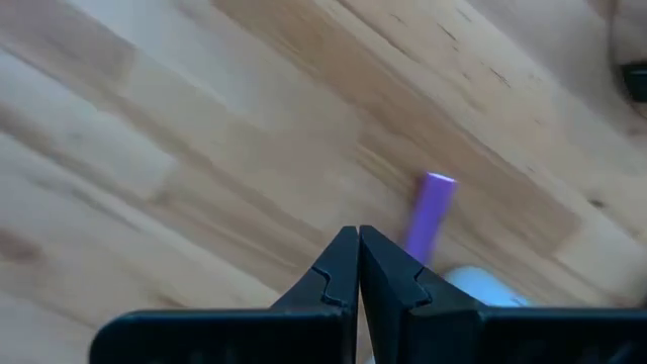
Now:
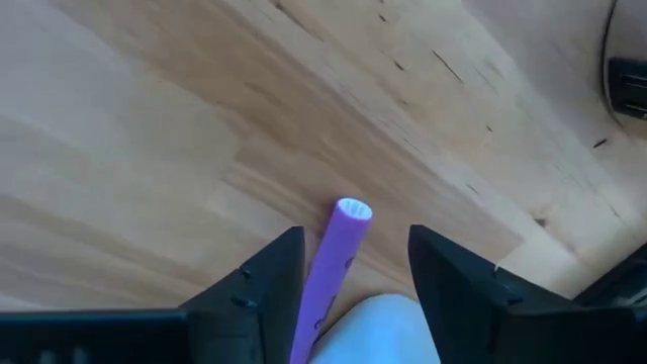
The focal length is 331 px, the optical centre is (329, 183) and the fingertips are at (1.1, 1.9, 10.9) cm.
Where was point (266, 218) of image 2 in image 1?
[375, 189]
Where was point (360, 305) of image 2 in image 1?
[447, 273]
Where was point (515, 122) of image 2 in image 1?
[556, 116]
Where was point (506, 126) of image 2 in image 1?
[550, 119]
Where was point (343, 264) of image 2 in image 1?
[434, 227]
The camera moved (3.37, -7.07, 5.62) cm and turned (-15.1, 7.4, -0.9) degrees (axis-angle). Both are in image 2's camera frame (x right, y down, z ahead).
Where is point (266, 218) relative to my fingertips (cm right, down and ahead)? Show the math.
In image 1: (375, 189)
Lens distortion: small
Corrected for the turn = (375, 189) rotated by (15.1, -7.4, 0.9) degrees = (333, 101)
Shift in y = 101 - 218 = -117 px
Pixels from centre = 101 - 183 = -82 px
Depth = (focal length × move down - pixels from centre × move ahead) / shift = (331 × (-7.07) - (-82) × 5.62) / (-117) = (-2340.17 - (-460.84)) / (-117) = -1879.33 / (-117) = 16.1 cm
Right of the camera = (x - centre x) × depth / focal length = (266 - 329) × 16.1 / 331 = -3.1 cm
Down from the camera = (y - centre y) × depth / focal length = (218 - 183) × 16.1 / 331 = 1.7 cm
Offset = (right, down, depth) - fingertips = (-3.1, 1.7, 16.1) - (1.1, 1.9, 10.9) = (-4.2, -0.2, 5.2) cm
Would the fingertips close on that exact spot? no
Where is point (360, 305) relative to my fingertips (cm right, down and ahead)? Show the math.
In image 1: (447, 273)
Lens distortion: small
Corrected for the turn = (447, 273) rotated by (15.1, -7.4, 0.9) degrees = (397, 183)
Shift in y = 183 - 305 = -122 px
Pixels from centre = 183 - 183 = 0 px
Depth = (focal length × move down - pixels from centre × move ahead) / shift = (331 × (-7.07) - 0 × 5.62) / (-122) = (-2340.17 - 0) / (-122) = -2340.17 / (-122) = 19.2 cm
Right of the camera = (x - centre x) × depth / focal length = (360 - 329) × 19.2 / 331 = 1.8 cm
Down from the camera = (y - centre y) × depth / focal length = (305 - 183) × 19.2 / 331 = 7.1 cm
Offset = (right, down, depth) - fingertips = (1.8, 7.1, 19.2) - (1.1, 1.9, 10.9) = (0.7, 5.2, 8.3) cm
Would the fingertips close on that exact spot? no
